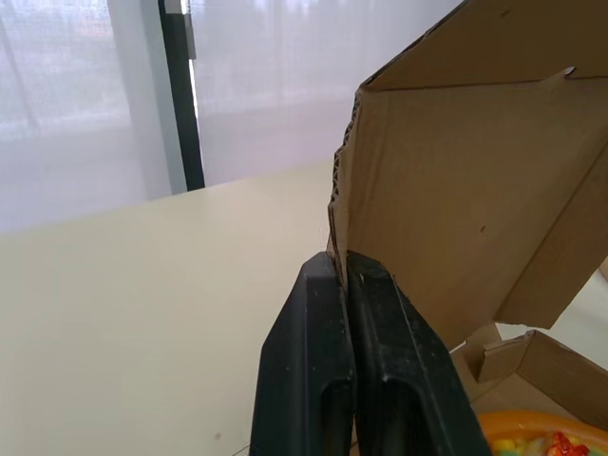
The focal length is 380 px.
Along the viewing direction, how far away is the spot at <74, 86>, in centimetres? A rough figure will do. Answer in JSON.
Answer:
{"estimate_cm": 56}
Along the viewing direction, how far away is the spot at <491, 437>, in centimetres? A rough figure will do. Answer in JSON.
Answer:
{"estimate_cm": 21}
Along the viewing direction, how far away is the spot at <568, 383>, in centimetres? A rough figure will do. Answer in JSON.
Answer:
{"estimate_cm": 25}
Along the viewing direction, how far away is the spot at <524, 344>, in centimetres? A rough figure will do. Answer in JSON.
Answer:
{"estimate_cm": 27}
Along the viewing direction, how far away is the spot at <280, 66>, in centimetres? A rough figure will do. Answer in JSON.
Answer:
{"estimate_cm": 72}
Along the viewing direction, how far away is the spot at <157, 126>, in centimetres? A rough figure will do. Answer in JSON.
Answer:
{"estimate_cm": 65}
